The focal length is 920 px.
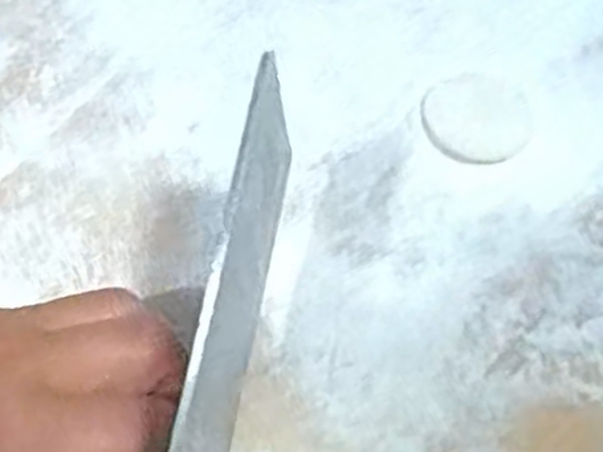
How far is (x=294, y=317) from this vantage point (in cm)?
30.1

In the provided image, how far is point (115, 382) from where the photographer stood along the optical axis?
9.02 inches

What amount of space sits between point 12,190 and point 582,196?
0.627 ft

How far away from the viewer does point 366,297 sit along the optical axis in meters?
0.305

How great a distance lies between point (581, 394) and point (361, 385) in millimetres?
69

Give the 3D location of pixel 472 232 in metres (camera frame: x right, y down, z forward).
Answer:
(0.056, 0.003, 0.314)

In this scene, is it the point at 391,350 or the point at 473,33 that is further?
the point at 473,33

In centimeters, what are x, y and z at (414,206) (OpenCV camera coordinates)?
(3.7, -0.6, 31.6)

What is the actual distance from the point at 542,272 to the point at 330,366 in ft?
0.249

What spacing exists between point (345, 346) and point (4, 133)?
138mm

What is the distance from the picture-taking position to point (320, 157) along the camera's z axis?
318mm

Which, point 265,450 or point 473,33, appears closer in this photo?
point 265,450

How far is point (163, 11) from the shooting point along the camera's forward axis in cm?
33.1

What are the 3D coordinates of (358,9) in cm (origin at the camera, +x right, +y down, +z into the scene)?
(1.9, -7.6, 33.8)

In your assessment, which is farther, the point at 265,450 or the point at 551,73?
the point at 551,73

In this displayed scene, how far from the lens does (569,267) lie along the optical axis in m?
0.312

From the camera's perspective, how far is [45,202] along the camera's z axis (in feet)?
1.011

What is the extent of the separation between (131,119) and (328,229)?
7.8 cm

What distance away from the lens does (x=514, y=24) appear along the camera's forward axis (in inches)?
13.34

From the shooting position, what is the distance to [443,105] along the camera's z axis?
1.072ft

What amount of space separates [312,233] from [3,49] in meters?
0.129
